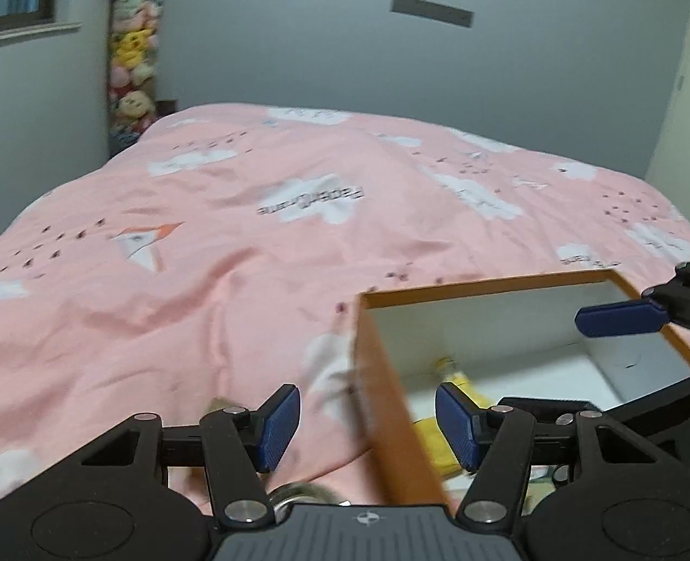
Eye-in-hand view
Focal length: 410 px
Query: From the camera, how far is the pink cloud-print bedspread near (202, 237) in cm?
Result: The camera is 52.4 centimetres from the pink cloud-print bedspread near (202, 237).
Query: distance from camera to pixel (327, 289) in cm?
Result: That's 43.8 centimetres.
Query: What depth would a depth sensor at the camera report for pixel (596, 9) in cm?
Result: About 156.7 centimetres.
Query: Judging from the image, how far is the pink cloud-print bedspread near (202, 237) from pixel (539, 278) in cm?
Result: It comes to 41.6 centimetres.
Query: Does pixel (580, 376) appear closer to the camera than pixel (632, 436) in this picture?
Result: no
